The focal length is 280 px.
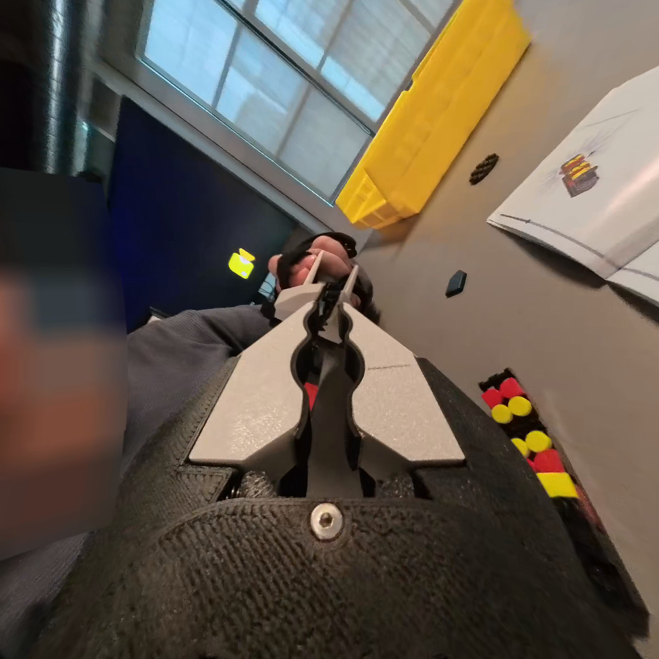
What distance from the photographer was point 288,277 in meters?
0.233

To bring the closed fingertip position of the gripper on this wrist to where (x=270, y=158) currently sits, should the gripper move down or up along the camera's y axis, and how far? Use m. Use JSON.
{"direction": "up", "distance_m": 1.647}

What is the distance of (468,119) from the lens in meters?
0.375

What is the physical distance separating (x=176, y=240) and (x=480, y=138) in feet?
5.524

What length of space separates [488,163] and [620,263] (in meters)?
0.217

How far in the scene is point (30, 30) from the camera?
1775 mm

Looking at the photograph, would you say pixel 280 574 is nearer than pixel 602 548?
Yes

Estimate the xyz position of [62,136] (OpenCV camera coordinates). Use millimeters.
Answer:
(-2054, -1481, 2125)

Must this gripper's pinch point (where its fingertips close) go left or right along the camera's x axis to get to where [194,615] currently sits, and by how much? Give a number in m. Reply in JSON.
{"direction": "left", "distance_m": 0.019}

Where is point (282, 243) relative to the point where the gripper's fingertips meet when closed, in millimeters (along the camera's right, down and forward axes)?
(-268, -478, 1427)

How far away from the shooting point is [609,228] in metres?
0.123

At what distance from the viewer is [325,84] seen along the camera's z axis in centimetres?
236.2

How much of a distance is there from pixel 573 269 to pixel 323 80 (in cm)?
304.4

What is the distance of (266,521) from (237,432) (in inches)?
0.99

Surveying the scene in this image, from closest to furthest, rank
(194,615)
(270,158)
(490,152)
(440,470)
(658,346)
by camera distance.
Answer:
(194,615) → (440,470) → (658,346) → (490,152) → (270,158)

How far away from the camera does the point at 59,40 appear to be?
1775mm

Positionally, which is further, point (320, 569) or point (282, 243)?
point (282, 243)

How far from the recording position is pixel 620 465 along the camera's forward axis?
0.089 meters

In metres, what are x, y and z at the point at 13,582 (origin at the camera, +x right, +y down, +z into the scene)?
(-0.236, 0.189, 0.207)

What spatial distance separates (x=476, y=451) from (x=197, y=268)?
6.143ft

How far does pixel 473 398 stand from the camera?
0.152 m

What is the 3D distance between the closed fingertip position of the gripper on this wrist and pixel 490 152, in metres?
0.292

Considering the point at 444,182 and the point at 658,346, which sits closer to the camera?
the point at 658,346

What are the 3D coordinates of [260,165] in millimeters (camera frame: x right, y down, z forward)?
(-661, -1571, 2644)

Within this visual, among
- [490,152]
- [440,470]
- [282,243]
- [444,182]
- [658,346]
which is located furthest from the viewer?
[282,243]

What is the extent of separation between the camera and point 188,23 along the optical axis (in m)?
2.223

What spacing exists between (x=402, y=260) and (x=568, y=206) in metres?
0.218
